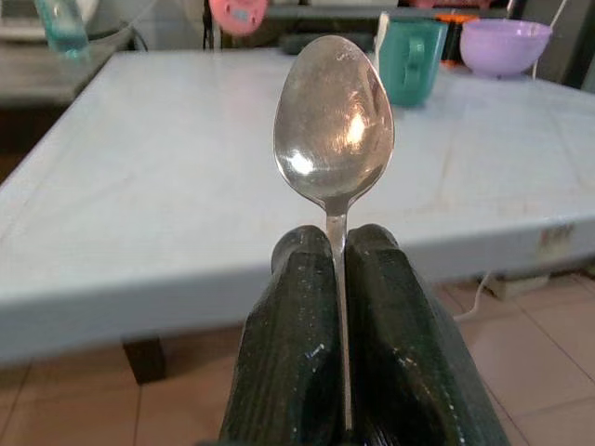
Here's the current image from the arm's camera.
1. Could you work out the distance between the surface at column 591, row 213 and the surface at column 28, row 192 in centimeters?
39.0 cm
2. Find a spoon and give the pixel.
column 335, row 121
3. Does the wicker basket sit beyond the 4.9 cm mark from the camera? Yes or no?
not visible
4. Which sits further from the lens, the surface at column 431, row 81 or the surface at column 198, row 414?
the surface at column 198, row 414
